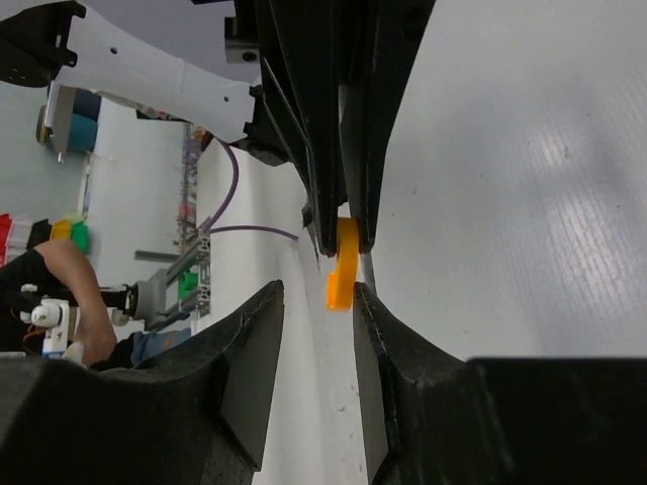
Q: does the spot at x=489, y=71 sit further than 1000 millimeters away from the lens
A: nope
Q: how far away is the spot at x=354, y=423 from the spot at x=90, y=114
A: 2830 millimeters
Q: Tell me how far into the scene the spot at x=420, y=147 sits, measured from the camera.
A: 451 millimeters
